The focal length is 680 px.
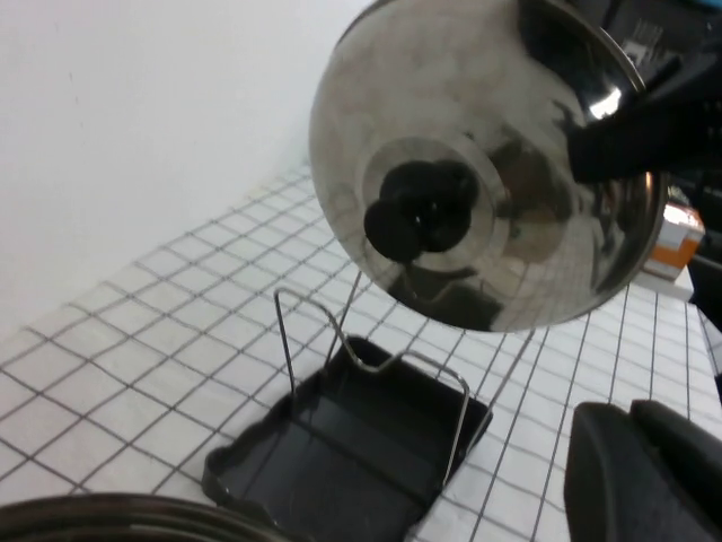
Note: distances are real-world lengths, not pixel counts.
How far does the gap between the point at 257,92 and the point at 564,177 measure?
1.625 ft

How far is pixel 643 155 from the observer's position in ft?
0.882

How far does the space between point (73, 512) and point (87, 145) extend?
33.2 cm

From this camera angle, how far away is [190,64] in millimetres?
595

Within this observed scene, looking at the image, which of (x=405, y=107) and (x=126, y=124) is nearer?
(x=405, y=107)

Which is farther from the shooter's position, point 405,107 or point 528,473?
point 528,473

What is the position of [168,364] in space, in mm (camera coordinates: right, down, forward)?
(-151, 67, 548)

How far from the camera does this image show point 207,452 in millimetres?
479

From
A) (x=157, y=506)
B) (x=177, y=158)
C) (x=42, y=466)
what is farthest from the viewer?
(x=177, y=158)

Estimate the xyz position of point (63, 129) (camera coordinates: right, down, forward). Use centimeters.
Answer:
(-20.9, -10.8, 49.0)

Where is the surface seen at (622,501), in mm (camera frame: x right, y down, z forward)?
(31, 26, 80)

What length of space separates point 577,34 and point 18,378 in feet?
1.453

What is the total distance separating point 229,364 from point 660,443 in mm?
492

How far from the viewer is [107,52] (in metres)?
0.502

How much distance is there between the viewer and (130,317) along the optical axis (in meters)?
0.582

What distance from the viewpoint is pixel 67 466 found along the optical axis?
0.453 meters

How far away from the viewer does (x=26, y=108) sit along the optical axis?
1.487 ft

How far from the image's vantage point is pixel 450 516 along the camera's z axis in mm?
466

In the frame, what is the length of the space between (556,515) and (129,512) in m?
0.325

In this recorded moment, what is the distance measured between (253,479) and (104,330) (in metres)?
0.196

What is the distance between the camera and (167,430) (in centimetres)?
49.1

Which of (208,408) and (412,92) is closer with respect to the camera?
(412,92)

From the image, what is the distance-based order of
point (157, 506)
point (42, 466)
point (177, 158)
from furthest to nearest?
point (177, 158) > point (42, 466) > point (157, 506)
